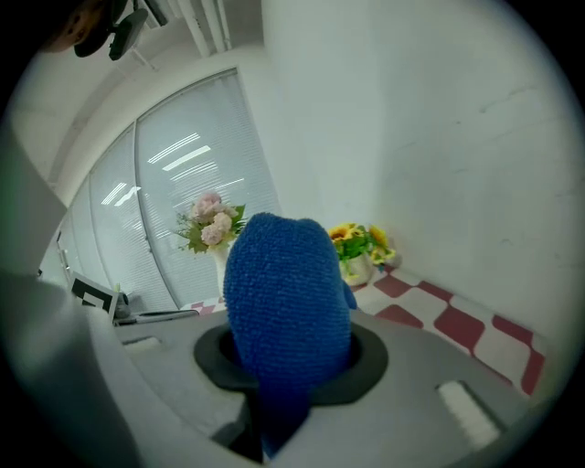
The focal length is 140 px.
nearest to cam (the spot at column 417, row 177|the spot at column 171, row 264): the spot at column 417, row 177
the spot at column 380, row 300 camera range: 26 cm
the spot at column 218, row 150 depth estimate: 79 cm
the spot at column 192, row 232 observed depth: 35 cm
